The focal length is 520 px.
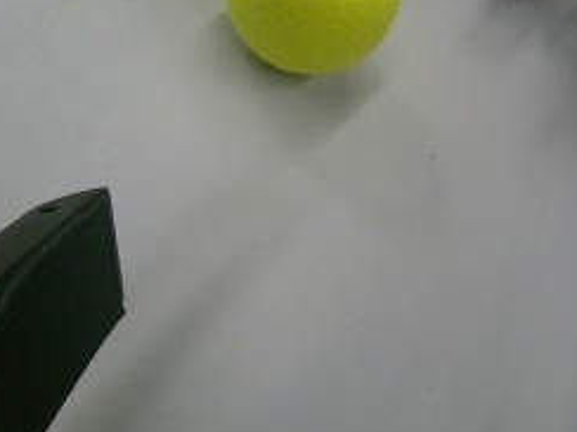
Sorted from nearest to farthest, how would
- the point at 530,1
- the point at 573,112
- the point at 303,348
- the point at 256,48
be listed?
the point at 303,348
the point at 256,48
the point at 573,112
the point at 530,1

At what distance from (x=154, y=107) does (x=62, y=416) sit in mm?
103

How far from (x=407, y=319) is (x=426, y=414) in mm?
32

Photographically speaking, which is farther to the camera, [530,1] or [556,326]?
[530,1]

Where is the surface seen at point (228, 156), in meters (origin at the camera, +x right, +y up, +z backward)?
(-0.021, 0.021, -0.186)

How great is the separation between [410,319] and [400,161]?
0.067 metres

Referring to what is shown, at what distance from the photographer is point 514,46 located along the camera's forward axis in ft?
0.908

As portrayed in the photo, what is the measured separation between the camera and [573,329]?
20.6 cm

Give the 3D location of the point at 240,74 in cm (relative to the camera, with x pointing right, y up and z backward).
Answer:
(-1.9, 5.7, -20.4)

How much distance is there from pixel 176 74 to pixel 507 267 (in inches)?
6.03

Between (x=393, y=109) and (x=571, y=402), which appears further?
(x=393, y=109)

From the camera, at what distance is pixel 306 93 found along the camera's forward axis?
0.211m

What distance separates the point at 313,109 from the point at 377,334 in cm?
9.2

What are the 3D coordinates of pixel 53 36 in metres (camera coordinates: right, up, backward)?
(-0.083, 0.064, -0.184)

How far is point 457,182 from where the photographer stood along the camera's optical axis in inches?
8.61

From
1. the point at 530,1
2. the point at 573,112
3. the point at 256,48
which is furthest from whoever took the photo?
the point at 530,1

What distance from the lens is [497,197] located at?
0.223 m

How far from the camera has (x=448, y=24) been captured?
0.265 metres

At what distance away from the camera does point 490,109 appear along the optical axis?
0.811 feet

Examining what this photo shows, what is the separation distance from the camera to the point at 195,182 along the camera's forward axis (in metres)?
0.178

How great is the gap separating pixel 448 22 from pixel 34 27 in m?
0.196

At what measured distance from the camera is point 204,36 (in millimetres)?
206
